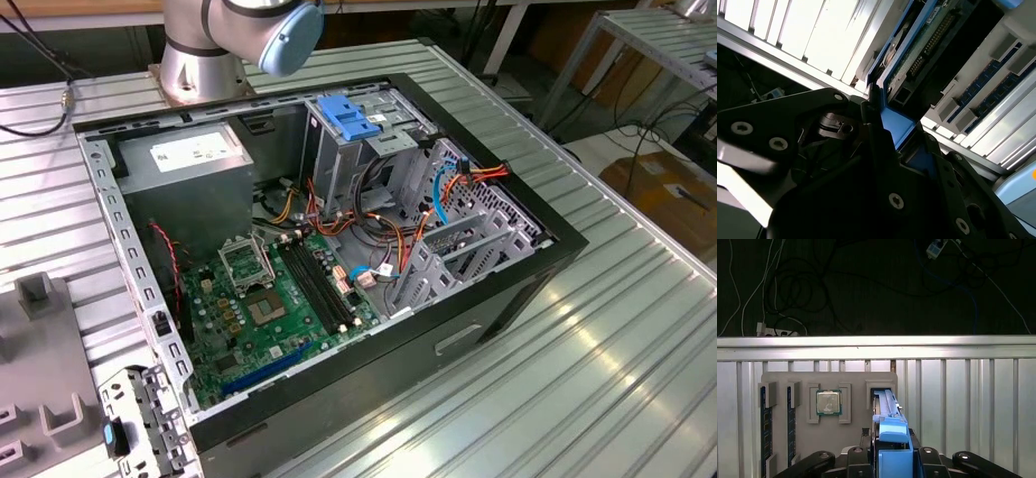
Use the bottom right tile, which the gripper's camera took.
I'd like to know the width of the processor chip at <829, 402>.
a: 3.1 inches b: 1.4 inches c: 1.0 inches d: 2.1 inches
b

Pick the nearer of the disk at <885, 406> and the grey holder plate at <851, 432>.
a: the disk b: the grey holder plate
a

At what distance from the camera does the processor chip at <829, 402> appear?
a: 5.7 inches b: 11.3 inches
b

